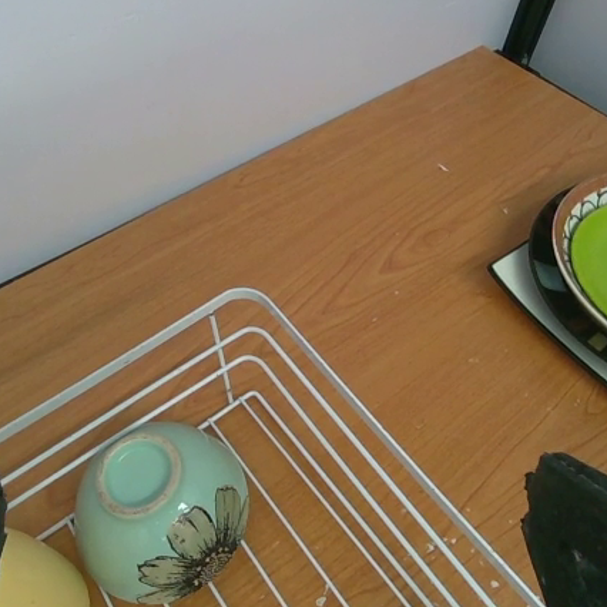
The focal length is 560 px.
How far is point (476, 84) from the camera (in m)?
0.663
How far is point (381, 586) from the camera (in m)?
0.360
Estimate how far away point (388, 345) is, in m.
0.463
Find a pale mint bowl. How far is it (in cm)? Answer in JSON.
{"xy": [161, 513], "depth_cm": 32.8}
